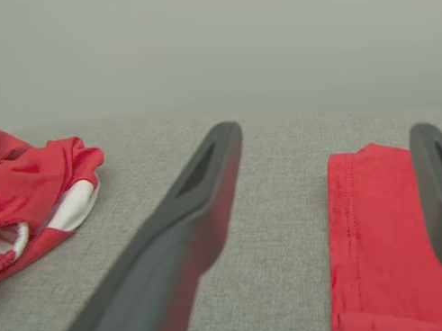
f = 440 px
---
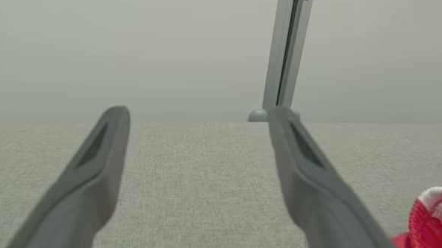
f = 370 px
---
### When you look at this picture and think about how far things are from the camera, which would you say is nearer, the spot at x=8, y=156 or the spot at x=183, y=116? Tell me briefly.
The closer one is the spot at x=8, y=156.

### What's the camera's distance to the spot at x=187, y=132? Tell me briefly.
That's 42.2 cm.

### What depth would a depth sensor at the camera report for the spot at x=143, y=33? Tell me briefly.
About 64.9 cm from the camera.

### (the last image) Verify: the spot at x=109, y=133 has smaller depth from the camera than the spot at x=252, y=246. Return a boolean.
true

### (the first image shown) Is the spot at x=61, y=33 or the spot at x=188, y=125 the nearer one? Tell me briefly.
The spot at x=188, y=125 is closer.

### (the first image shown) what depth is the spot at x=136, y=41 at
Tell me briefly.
Depth: 75.3 cm.

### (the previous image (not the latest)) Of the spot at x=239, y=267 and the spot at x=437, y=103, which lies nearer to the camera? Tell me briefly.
Pretty sure it's the spot at x=239, y=267.

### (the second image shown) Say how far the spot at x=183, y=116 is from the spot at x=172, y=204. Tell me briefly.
About 45.1 cm.

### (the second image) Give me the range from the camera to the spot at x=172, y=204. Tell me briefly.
Around 30.2 cm.

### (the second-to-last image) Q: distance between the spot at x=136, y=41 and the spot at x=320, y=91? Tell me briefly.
Looks like 31.1 cm.

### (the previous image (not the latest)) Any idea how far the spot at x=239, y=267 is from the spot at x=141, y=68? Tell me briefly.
About 56.9 cm.

